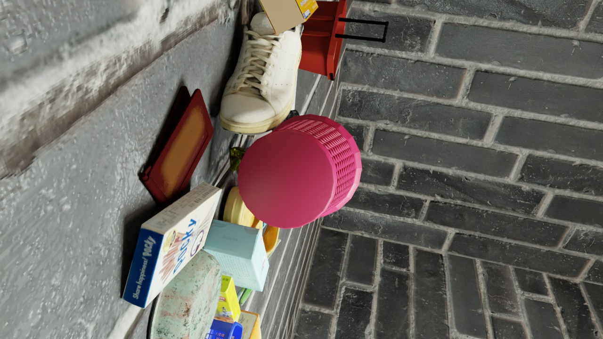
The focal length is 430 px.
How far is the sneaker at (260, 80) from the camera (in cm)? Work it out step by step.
Opposite edges: (265, 14), (227, 130)
Physical size across the line of sight ≈ 16.7 cm
Apparent size = sqrt((265 - 227)^2 + (130 - 14)^2) = 122 px
Distance = focal length * physical size / apparent size = 430 * 16.7 / 122 = 58.9 cm
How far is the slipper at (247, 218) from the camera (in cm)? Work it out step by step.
Opposite edges: (226, 200), (279, 242)
Physical size across the line of sight ≈ 12.1 cm
Apparent size = sqrt((279 - 226)^2 + (242 - 200)^2) = 68 px
Distance = focal length * physical size / apparent size = 430 * 12.1 / 68 = 76.5 cm
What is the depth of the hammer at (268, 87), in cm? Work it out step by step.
Opposite edges: (274, 34), (261, 137)
Physical size across the line of sight ≈ 17.5 cm
Apparent size = sqrt((274 - 261)^2 + (137 - 34)^2) = 104 px
Distance = focal length * physical size / apparent size = 430 * 17.5 / 104 = 72.4 cm
